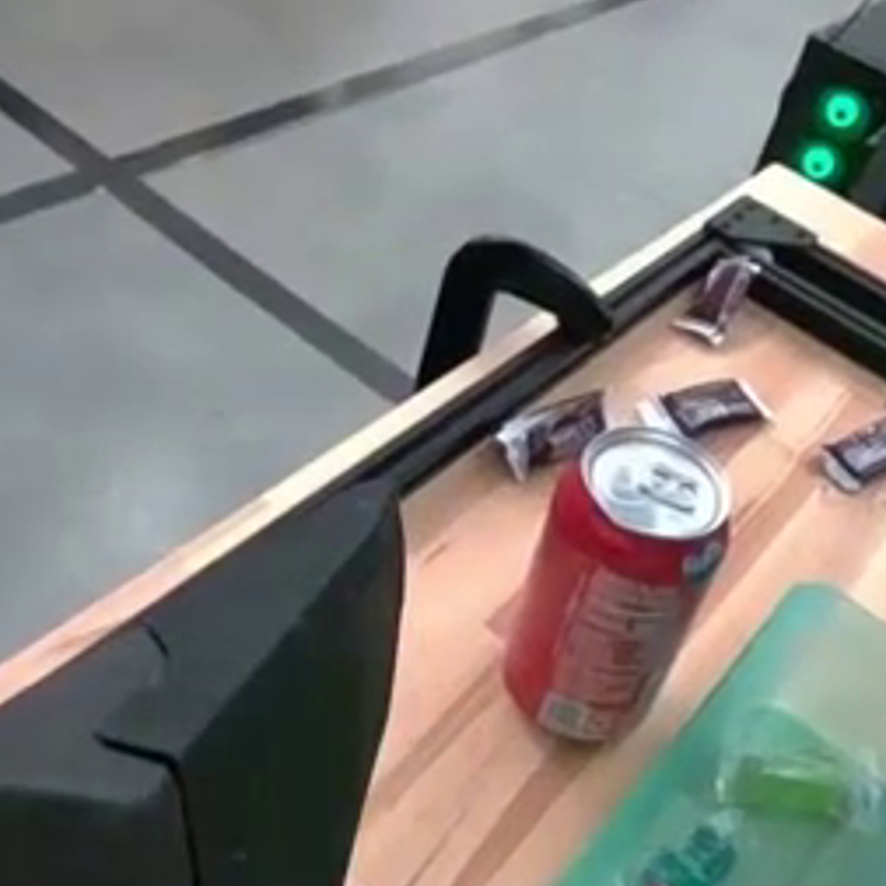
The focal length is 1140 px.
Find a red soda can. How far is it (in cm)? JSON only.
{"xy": [607, 583], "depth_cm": 39.3}
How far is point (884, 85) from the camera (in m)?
2.082
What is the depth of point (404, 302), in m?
2.060
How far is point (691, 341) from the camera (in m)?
0.679
